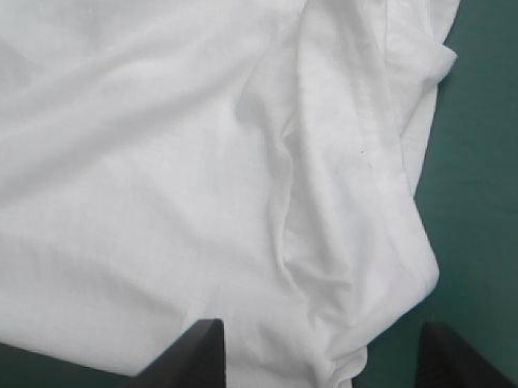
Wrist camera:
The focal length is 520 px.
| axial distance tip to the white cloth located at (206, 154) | 190 millimeters |
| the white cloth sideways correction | left: 64 millimeters |
